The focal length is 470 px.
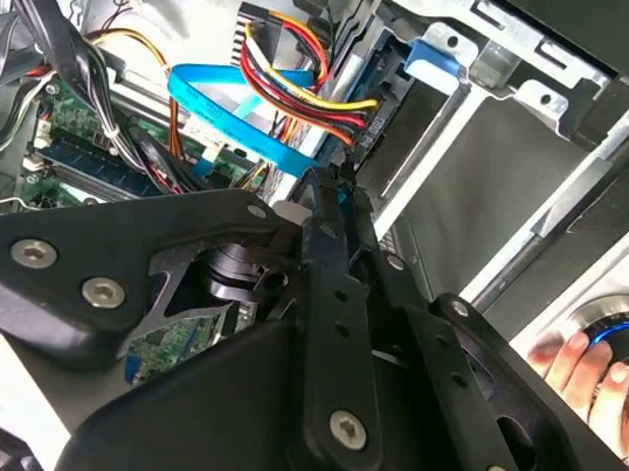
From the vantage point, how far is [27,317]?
62 millimetres

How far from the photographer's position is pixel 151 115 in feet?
1.017

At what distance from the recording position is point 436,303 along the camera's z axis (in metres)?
0.118

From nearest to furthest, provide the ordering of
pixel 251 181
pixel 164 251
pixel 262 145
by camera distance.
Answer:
pixel 164 251 → pixel 262 145 → pixel 251 181

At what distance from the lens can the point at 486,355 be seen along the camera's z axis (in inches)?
4.26

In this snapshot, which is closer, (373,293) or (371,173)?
(373,293)

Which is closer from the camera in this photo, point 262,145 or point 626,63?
point 626,63

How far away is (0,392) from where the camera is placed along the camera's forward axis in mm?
67

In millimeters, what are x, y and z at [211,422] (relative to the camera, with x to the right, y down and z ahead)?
(-14, 25, 62)

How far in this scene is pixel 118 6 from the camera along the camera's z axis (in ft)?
0.883

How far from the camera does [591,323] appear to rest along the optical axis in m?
0.388

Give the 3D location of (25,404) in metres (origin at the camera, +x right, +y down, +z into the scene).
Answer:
(-0.040, 0.024, 0.063)

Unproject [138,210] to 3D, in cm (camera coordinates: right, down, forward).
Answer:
(-3.4, -0.5, 9.0)

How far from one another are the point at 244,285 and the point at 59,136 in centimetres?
25.7

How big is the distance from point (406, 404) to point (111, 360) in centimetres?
5.0

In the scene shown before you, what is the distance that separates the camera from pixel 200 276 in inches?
4.23

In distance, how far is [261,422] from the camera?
0.066 m

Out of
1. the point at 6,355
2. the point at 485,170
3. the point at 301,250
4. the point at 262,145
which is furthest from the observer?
the point at 485,170

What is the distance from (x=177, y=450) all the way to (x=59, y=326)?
0.93 inches

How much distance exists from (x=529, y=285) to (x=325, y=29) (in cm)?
17.1

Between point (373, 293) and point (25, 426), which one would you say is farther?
point (373, 293)

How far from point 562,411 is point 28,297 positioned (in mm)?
100
